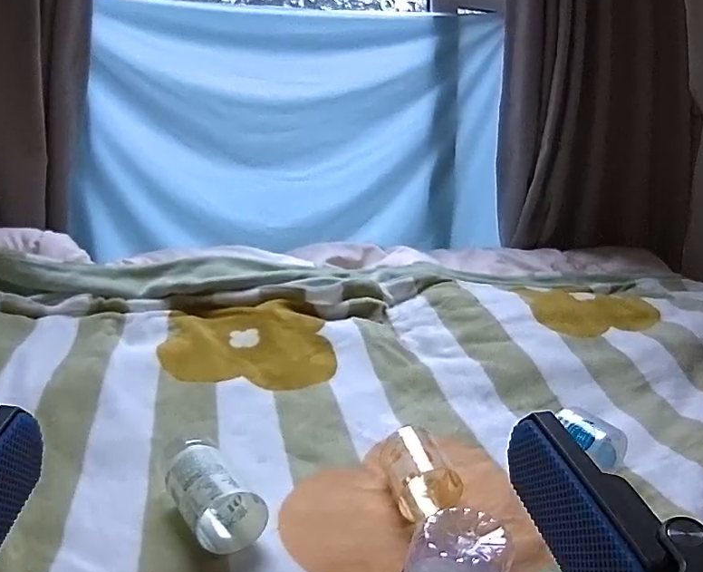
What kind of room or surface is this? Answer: A bed by a curtained window
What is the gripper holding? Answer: The gripper is open and doesn't appear to be holding anything.
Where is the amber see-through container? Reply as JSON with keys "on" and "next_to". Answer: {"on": "striped floral blanket", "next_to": "clear plastic container"}
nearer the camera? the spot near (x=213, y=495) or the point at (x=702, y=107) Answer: The spot near (x=213, y=495)
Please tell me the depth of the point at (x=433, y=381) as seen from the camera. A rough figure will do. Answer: 29 inches
